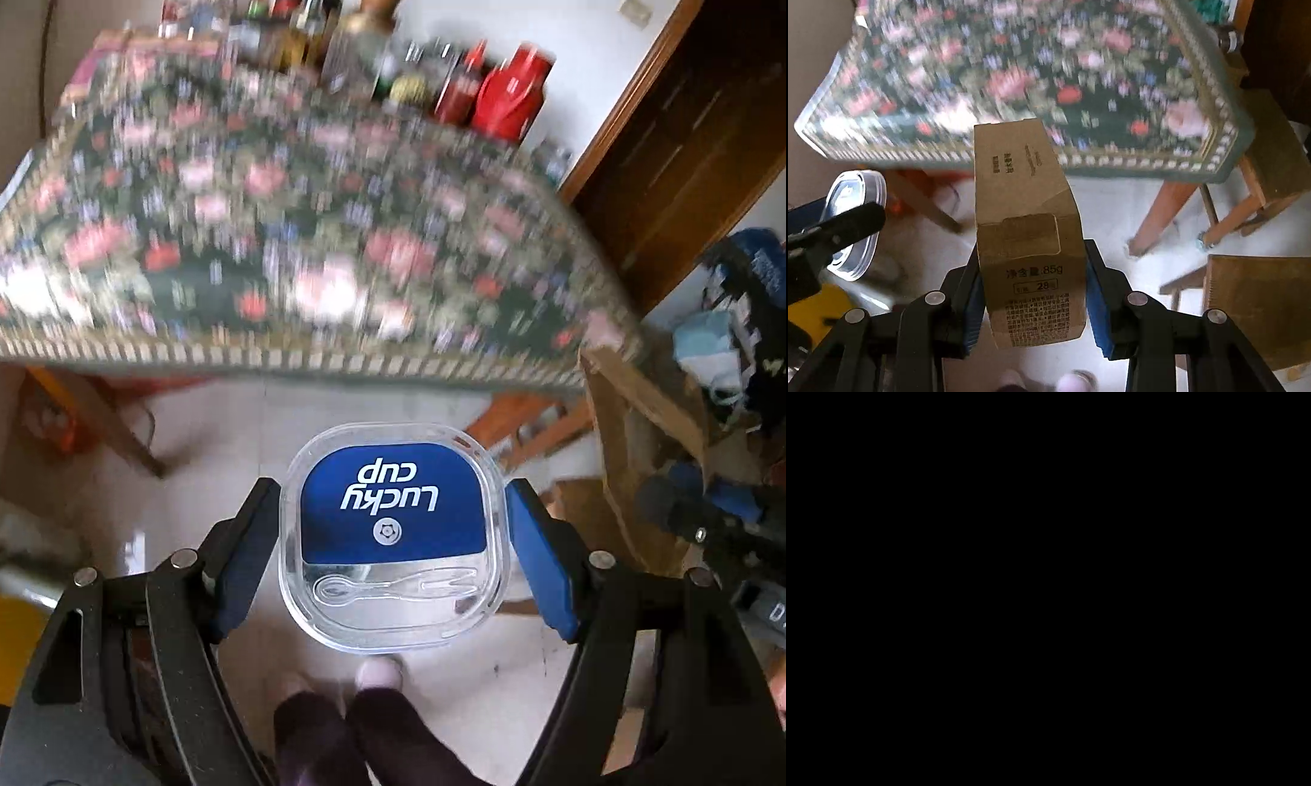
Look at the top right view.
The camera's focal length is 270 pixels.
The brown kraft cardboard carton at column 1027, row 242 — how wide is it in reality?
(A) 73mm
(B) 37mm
B
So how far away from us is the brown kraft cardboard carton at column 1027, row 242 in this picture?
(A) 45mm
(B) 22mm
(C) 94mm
C
